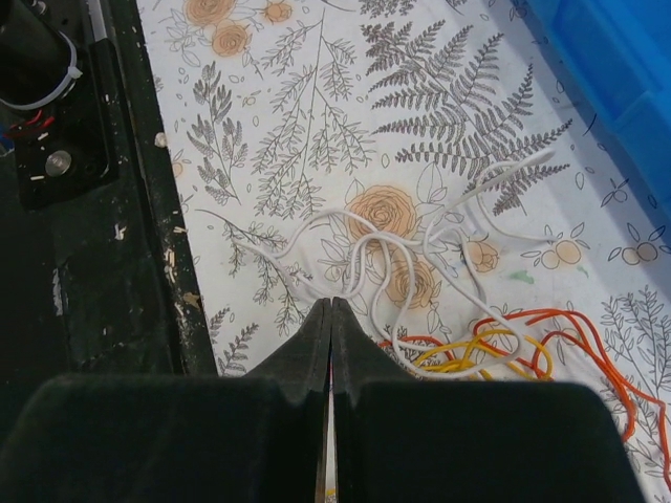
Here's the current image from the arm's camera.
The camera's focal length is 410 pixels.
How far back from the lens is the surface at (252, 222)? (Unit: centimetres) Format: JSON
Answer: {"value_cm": 24.6}
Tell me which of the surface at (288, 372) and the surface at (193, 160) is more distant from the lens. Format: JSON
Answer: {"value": "surface at (193, 160)"}
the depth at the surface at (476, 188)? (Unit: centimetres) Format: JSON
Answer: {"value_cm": 22.8}
